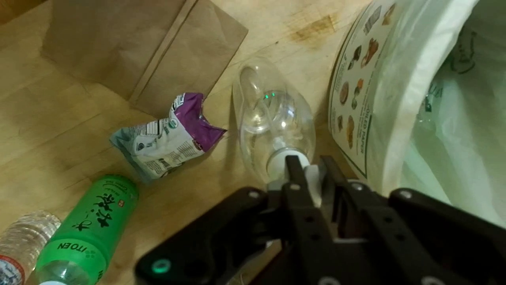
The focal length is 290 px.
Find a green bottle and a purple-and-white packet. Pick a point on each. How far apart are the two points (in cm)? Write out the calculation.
Green bottle: pixel (76, 254), depth ≈ 28.1 cm
Purple-and-white packet: pixel (160, 143), depth ≈ 35.7 cm
Difference across the image ≈ 12.1 cm
Depth difference = 35.7 − 28.1 = 7.6 cm
Distance = √(difference across the image² + depth difference²) = √(12.1² + 7.6²) = 14.3 cm
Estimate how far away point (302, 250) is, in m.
0.081
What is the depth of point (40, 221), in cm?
41.2
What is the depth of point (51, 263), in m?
0.273
